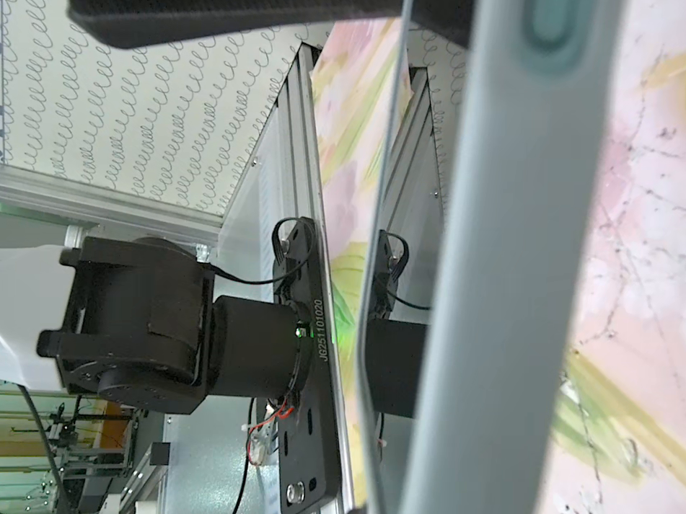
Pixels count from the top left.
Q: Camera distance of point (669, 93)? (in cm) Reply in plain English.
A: 14.0 centimeters, roughly.
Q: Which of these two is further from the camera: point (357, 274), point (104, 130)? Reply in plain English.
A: The more distant is point (104, 130).
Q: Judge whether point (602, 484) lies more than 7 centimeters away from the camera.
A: yes
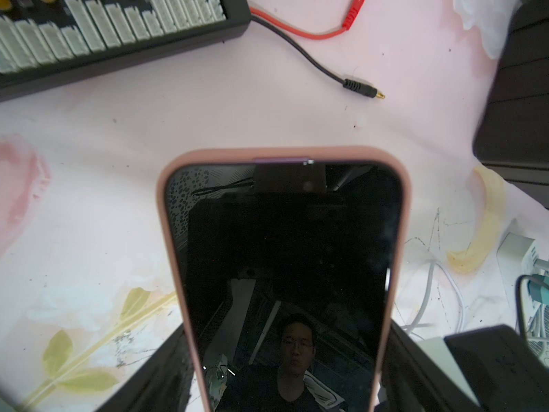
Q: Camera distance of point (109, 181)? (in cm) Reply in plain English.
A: 14.1 centimeters, roughly.
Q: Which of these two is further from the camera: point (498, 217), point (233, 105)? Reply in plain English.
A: The more distant is point (498, 217).
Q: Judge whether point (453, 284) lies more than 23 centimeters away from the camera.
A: yes
